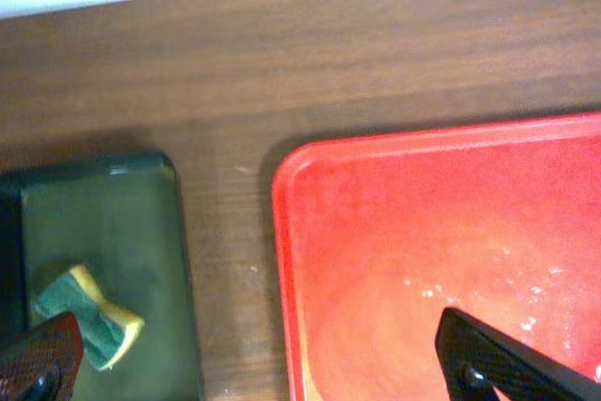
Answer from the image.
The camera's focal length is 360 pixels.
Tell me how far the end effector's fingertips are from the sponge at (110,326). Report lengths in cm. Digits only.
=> 28.0
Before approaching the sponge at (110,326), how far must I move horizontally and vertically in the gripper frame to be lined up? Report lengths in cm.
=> left by 13.6, down by 17.4
